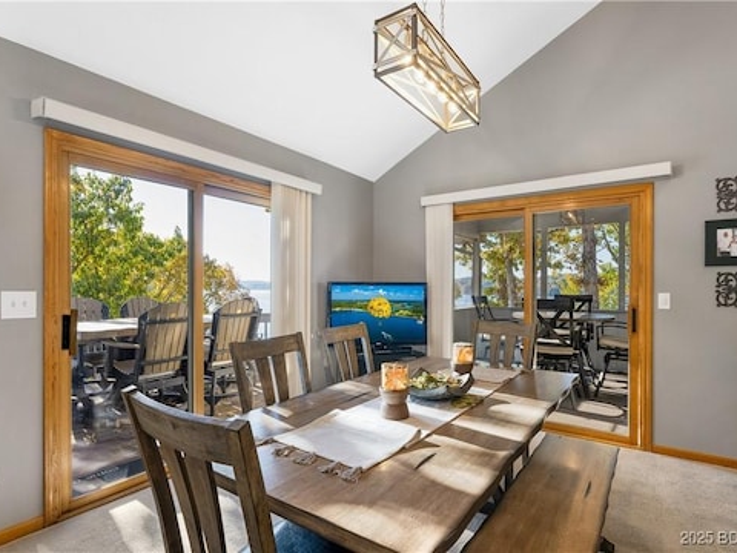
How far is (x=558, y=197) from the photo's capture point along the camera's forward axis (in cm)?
355

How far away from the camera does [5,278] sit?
2.08 m

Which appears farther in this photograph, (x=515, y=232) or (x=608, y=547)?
(x=515, y=232)

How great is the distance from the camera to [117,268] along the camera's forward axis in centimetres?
261

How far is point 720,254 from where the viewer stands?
2899 mm

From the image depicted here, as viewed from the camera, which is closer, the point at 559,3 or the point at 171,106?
the point at 171,106

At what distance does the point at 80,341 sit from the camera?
7.95 ft

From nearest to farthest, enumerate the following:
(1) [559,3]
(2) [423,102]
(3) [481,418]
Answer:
(3) [481,418] → (2) [423,102] → (1) [559,3]

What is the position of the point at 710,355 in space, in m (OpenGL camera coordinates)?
(2.49, -0.57, -2.95)

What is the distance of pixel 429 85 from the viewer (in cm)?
177

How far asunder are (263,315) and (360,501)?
266 cm

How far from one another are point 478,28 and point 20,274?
3473 millimetres

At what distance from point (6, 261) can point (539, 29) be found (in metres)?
4.04

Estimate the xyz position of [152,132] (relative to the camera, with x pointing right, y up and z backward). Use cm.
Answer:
(-133, 89, -254)

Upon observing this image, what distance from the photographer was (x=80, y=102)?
230cm

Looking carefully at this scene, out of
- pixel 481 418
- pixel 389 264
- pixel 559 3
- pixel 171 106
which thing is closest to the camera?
pixel 481 418

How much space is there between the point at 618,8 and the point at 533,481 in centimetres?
367

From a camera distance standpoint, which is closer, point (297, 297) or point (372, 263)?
point (297, 297)

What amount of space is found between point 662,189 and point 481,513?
270 cm

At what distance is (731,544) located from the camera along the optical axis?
2.06 meters

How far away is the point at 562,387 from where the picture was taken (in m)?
2.05

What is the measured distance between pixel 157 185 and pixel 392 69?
1953 millimetres

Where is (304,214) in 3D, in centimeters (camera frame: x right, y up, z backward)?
(-58, 57, -373)
